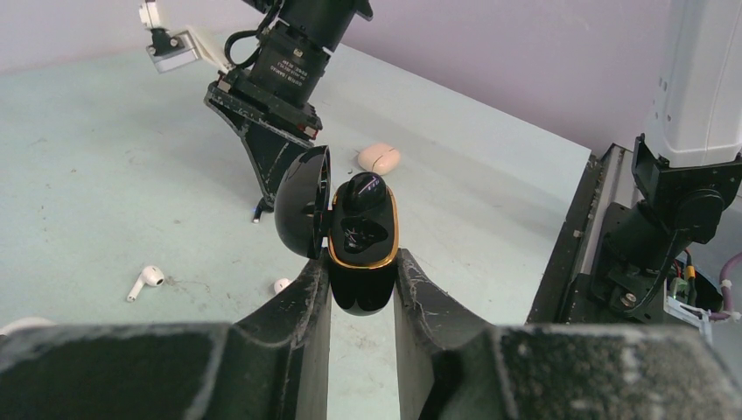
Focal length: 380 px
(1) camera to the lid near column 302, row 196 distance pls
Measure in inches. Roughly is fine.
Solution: Somewhere near 4 in.
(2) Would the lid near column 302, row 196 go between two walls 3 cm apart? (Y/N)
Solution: Y
